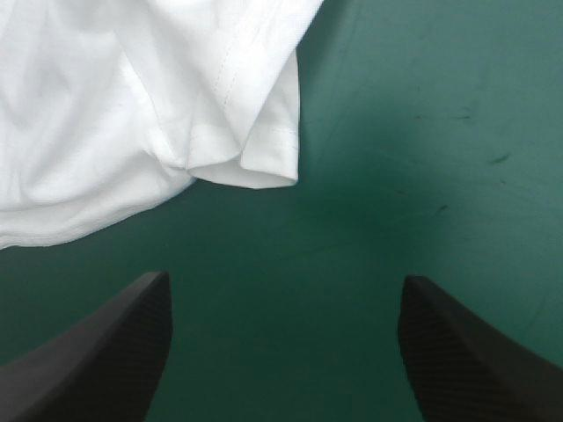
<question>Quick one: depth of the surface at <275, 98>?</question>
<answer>The depth is 20.2 centimeters.</answer>
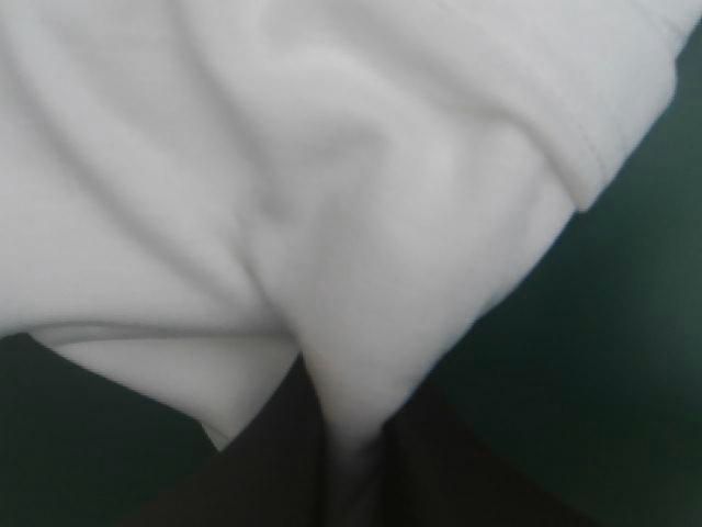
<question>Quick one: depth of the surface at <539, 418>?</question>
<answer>The depth is 12.0 centimeters.</answer>
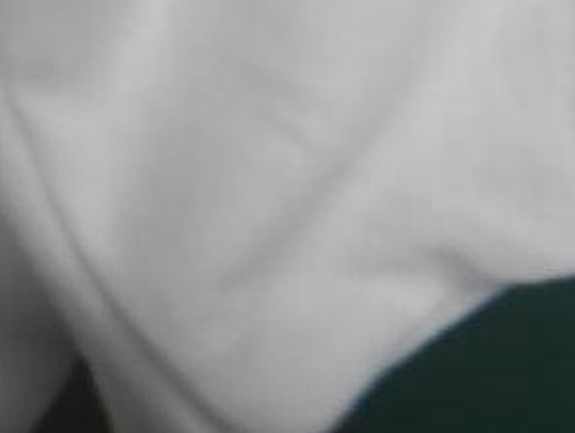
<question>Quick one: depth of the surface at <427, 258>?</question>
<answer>The depth is 11.5 centimeters.</answer>
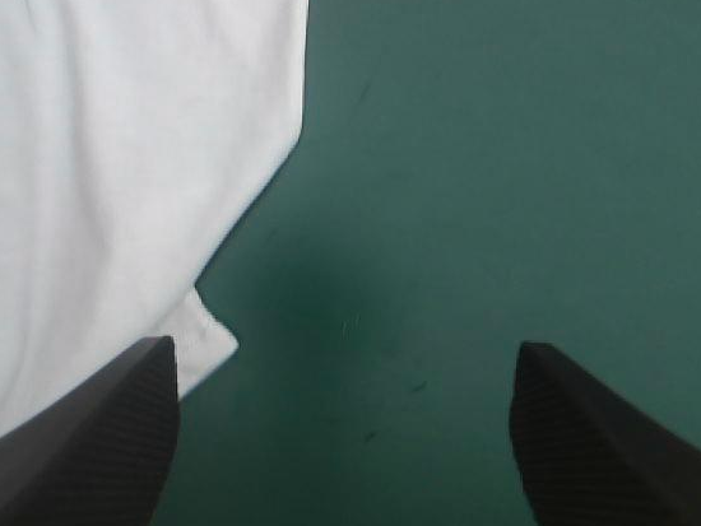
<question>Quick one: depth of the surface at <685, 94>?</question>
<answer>The depth is 32.4 centimeters.</answer>
